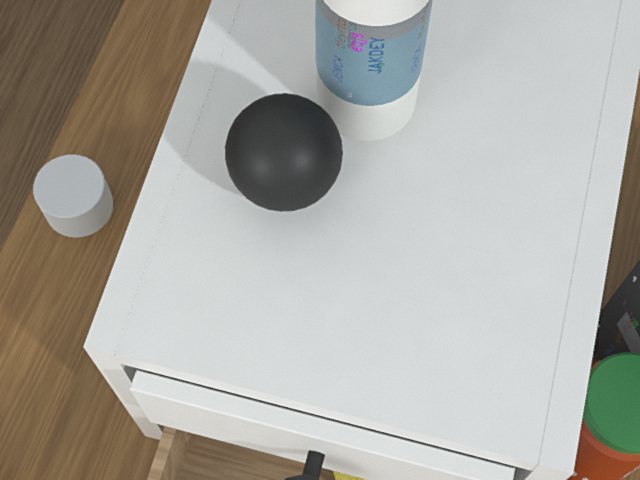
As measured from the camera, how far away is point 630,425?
62.5cm

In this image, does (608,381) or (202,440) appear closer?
(608,381)

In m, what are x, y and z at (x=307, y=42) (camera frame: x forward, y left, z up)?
(0.634, 0.008, 0.122)

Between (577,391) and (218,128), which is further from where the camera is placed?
(218,128)

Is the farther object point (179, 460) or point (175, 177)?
point (179, 460)

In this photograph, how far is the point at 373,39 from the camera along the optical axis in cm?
51.2

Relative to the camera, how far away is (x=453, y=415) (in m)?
0.541

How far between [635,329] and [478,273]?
17.2 cm

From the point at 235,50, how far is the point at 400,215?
0.148 metres

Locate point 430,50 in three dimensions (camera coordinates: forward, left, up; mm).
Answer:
(632, -68, 116)

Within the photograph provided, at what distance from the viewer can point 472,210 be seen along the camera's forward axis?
23.18 inches

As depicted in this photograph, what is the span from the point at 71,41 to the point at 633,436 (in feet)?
4.489

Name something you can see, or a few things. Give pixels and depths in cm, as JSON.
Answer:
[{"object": "ball", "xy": [283, 152], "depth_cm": 53.4}]

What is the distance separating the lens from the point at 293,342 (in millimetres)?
557

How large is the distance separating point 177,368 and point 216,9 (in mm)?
232

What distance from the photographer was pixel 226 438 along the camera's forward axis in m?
0.622

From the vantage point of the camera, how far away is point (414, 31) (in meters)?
0.518

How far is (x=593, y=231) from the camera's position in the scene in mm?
583
